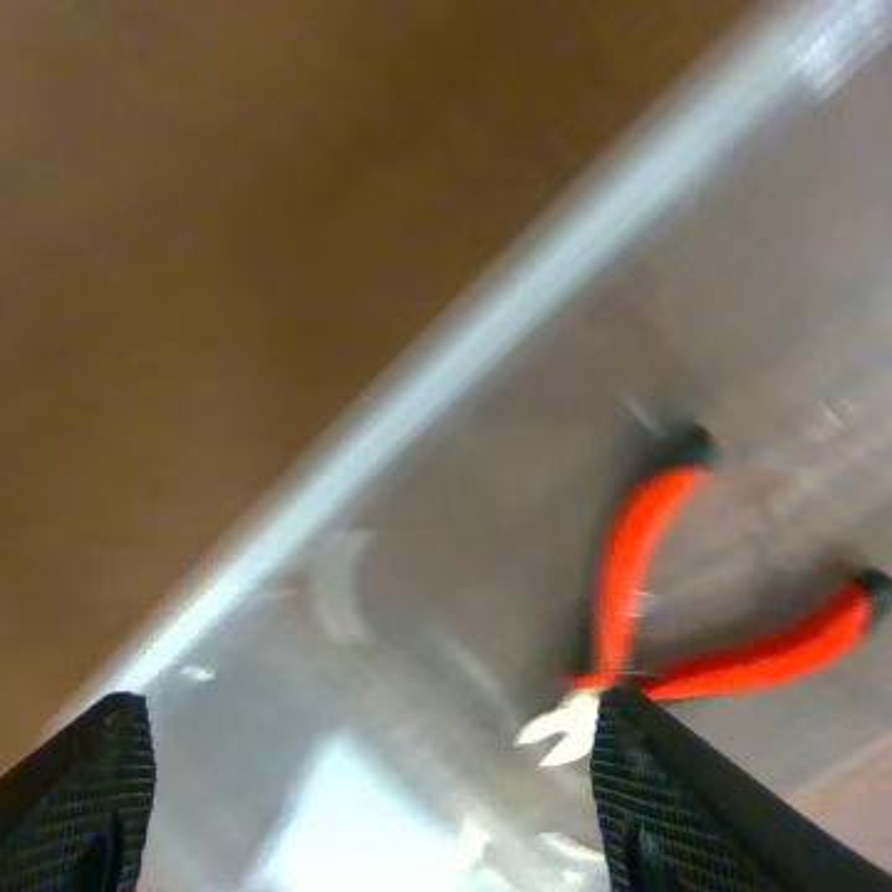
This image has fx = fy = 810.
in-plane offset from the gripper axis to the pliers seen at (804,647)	Right: 4.7in; down: 3.0in
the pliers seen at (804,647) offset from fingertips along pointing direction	4.1in
